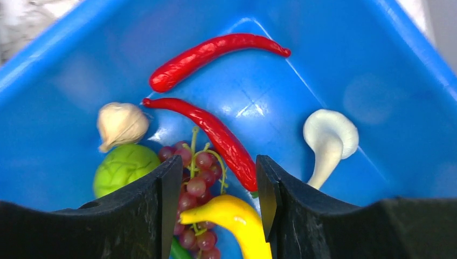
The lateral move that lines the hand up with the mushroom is 11 centimetres to the right.
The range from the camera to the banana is 23 centimetres.
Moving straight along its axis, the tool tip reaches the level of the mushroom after 7 centimetres.
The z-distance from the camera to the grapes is 23 centimetres.
